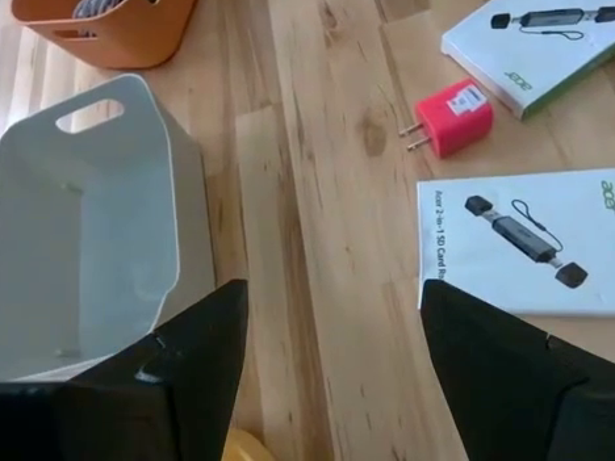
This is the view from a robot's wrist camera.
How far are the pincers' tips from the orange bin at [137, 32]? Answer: approx. 14.1 inches
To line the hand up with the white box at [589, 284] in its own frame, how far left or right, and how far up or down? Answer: right by 5.7 inches, down by 2.1 inches
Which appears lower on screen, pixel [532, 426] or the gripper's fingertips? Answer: pixel [532, 426]
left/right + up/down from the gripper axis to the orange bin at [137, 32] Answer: left by 6.2 inches, up by 3.6 inches
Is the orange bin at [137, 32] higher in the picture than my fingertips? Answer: yes
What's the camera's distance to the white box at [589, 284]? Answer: approx. 9.1 inches
